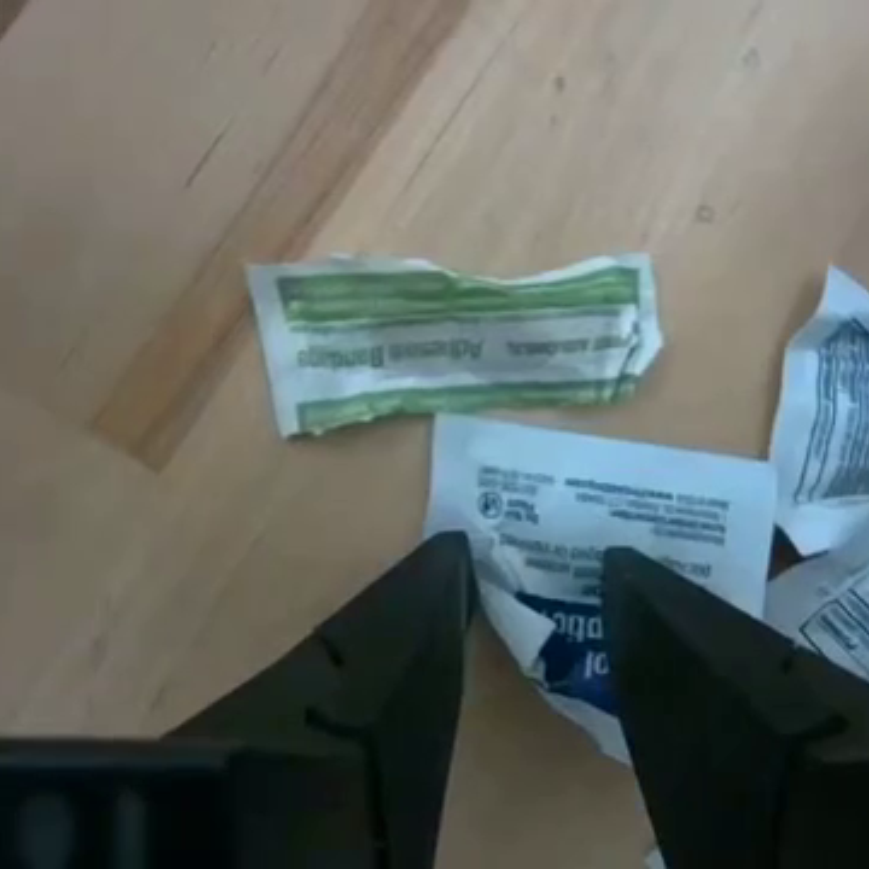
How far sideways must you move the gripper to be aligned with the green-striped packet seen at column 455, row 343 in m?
Left: 0.009 meters.
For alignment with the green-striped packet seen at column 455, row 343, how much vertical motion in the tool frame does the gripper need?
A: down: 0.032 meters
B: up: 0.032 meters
B
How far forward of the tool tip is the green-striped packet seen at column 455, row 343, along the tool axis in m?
0.006 meters.
